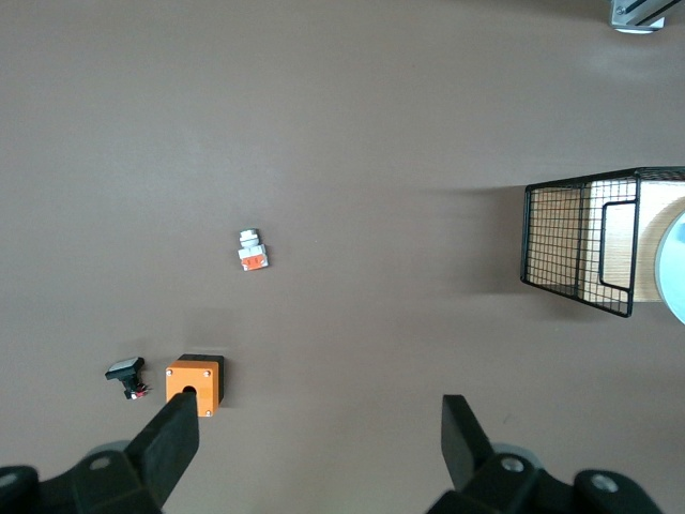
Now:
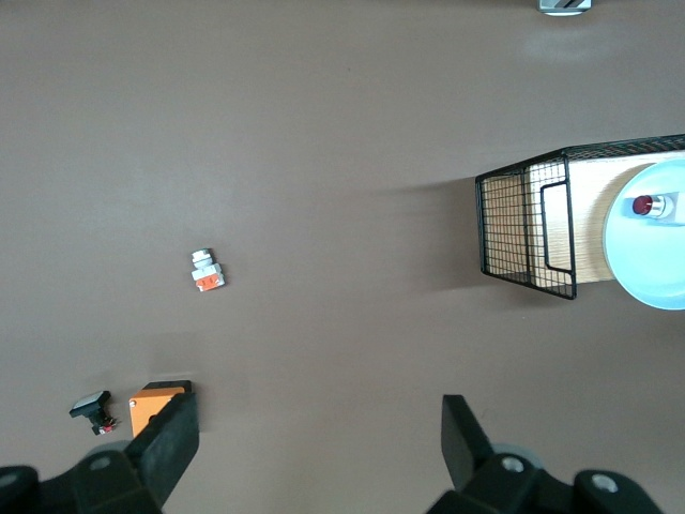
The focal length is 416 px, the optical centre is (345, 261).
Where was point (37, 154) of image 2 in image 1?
[99, 119]
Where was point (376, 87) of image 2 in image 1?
[438, 86]
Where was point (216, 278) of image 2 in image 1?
[261, 259]
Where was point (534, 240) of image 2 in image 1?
[588, 255]
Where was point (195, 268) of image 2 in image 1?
[241, 247]
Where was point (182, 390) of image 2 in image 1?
[217, 364]
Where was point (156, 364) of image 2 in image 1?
[192, 337]
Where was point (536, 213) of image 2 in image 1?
[594, 229]
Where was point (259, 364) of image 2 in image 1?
[293, 347]
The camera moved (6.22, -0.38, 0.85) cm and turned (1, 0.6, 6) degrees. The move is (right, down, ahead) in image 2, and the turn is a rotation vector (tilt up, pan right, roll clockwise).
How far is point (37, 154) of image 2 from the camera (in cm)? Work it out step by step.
Same point in image 1: (99, 119)
Lens distortion: small
With the camera's turn undone = (99, 119) rotated by (-1, -0.6, -6) degrees = (81, 153)
Shift in x = 81 − 37 = 44 px
Pixels from centre = 81 − 345 = -264 px
Depth = (focal length × move right − pixels from centre × move ahead) / shift = (416 × 6.22 − (-264) × 0.85) / 44 = (2587.52 − (-224.4)) / 44 = 2811.92 / 44 = 63.9 cm
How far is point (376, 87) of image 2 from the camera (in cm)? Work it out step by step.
Same point in image 1: (438, 86)
Lens distortion: small
With the camera's turn undone = (438, 86) rotated by (-1, -0.6, -6) degrees = (415, 86)
Shift in x = 415 − 376 = 39 px
Pixels from centre = 415 − 345 = 70 px
Depth = (focal length × move right − pixels from centre × move ahead) / shift = (416 × 6.22 − 70 × 0.85) / 39 = (2587.52 − 59.5) / 39 = 2528.02 / 39 = 64.8 cm
